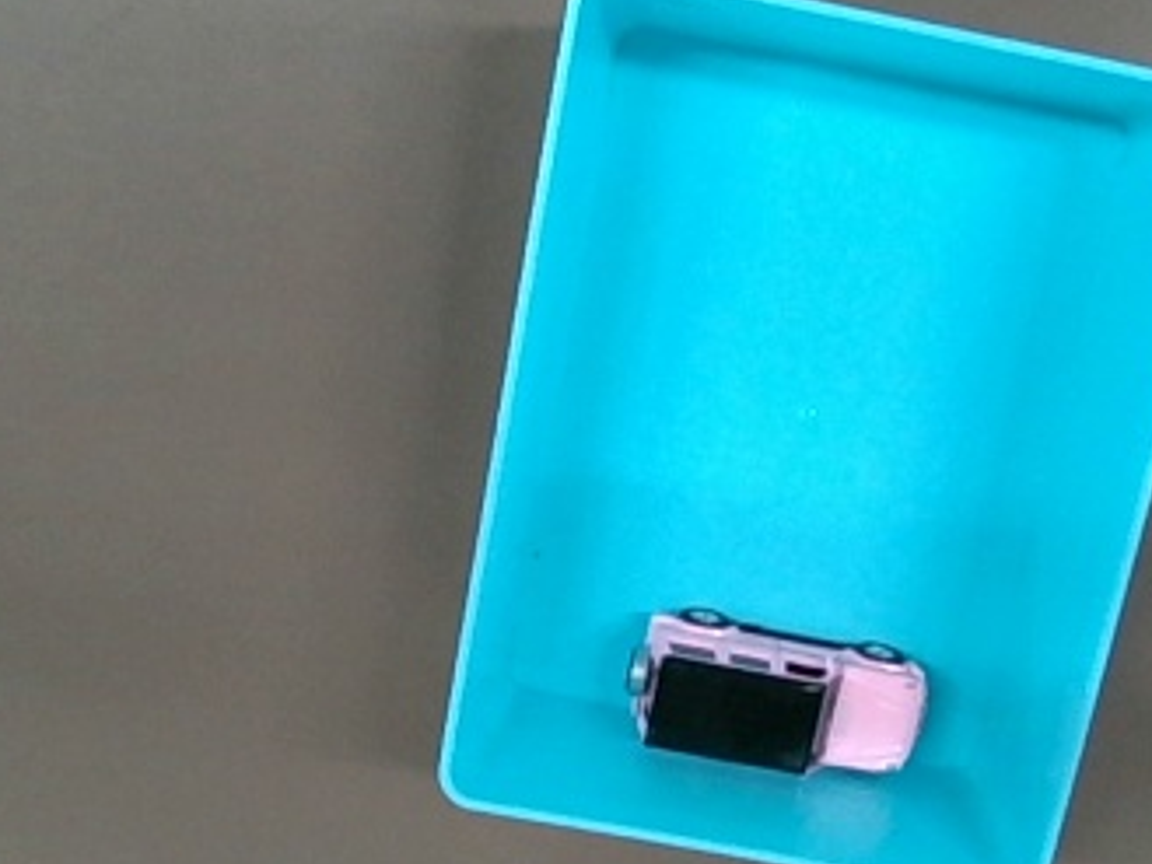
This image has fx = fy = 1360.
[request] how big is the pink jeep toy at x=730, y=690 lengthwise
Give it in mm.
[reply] 125 mm
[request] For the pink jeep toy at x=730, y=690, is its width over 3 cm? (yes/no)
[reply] Yes
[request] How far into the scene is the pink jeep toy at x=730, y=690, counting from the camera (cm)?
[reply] 56.6 cm
